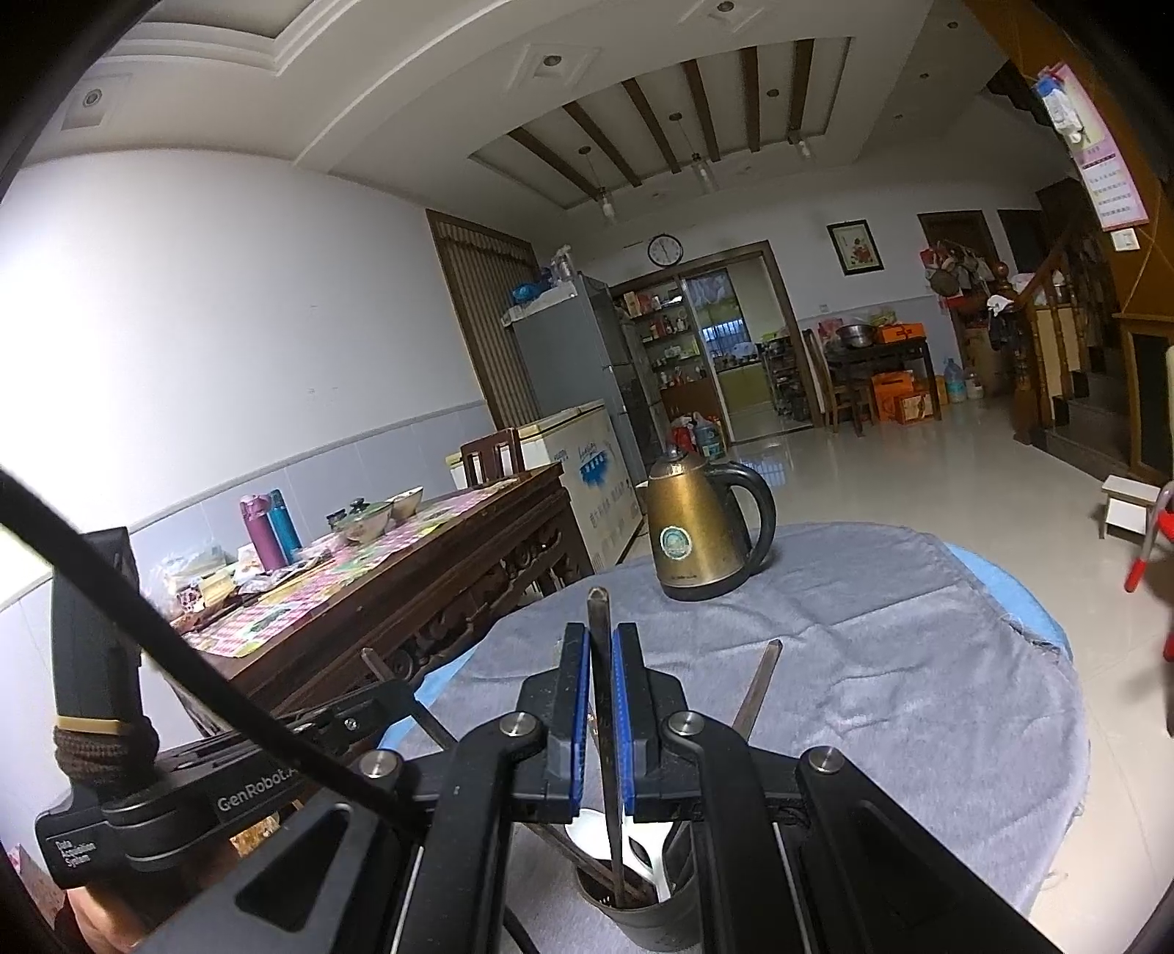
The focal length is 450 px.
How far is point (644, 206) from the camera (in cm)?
379.7
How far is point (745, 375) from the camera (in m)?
4.70
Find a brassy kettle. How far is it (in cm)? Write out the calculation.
Position in the image: (698, 536)
Edges: (698, 454), (726, 592)
Size in pixels = sqrt((726 - 698)**2 + (592 - 454)**2) = 141 px
Physical size ~ 21.4 cm
Depth = focal length * physical size / size in pixels = 450 * 21.4 / 141 = 68.3 cm
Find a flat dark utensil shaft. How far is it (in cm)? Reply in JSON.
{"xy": [599, 624], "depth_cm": 12.4}
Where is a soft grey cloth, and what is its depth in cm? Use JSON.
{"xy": [881, 661], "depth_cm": 39.5}
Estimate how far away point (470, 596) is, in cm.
81.7
